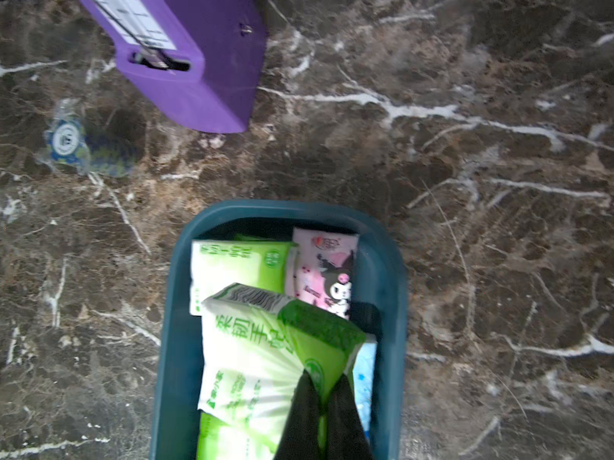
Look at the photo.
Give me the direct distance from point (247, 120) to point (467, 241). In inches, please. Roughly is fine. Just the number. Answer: 9
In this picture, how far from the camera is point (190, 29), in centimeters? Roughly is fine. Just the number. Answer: 18
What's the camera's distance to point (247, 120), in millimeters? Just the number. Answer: 255
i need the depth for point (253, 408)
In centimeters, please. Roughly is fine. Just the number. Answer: 10
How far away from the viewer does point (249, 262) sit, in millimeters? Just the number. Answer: 176
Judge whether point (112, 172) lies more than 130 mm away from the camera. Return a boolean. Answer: true
